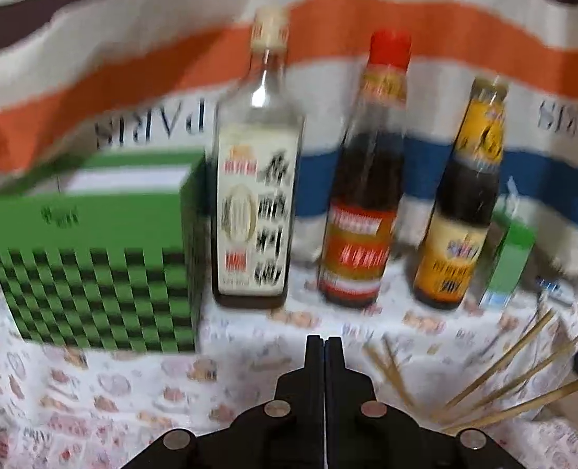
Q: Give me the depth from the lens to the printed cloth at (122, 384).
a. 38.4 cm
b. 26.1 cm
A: b. 26.1 cm
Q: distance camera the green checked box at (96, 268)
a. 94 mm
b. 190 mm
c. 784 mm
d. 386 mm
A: b. 190 mm
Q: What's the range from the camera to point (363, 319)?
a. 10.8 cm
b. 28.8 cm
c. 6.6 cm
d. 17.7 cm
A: b. 28.8 cm
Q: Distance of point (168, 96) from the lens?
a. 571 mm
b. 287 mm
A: b. 287 mm
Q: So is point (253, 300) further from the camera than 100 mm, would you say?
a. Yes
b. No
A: a. Yes
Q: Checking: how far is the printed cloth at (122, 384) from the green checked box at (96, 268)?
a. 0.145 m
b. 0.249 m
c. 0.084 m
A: a. 0.145 m
